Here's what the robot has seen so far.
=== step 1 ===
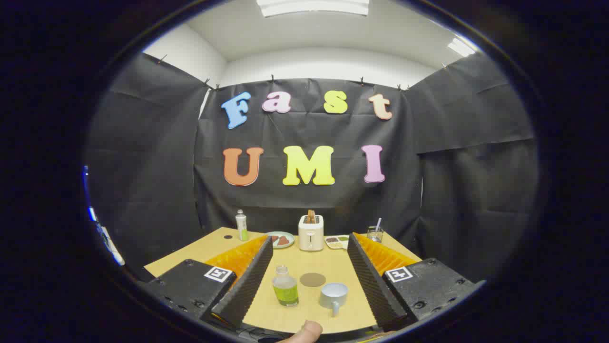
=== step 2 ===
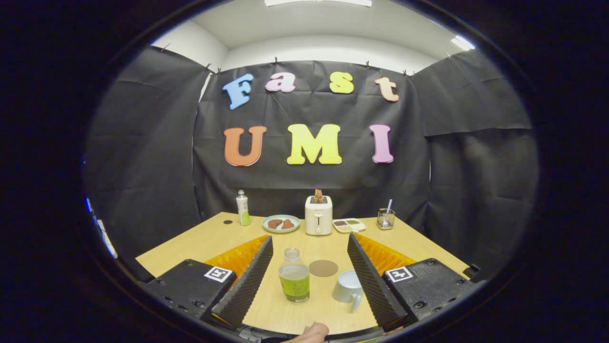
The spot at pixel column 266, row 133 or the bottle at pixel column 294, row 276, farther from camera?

The spot at pixel column 266, row 133.

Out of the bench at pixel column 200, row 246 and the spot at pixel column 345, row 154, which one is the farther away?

The spot at pixel column 345, row 154.

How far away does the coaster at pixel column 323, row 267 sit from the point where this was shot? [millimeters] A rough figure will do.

Around 402 millimeters.

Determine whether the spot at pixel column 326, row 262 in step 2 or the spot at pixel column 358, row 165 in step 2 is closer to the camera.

The spot at pixel column 326, row 262 in step 2.

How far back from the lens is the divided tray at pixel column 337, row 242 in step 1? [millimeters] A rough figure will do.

Around 769 millimeters.

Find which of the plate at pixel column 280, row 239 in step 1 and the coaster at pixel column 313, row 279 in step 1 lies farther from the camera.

The plate.

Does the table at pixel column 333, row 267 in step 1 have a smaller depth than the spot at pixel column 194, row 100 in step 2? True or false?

True.

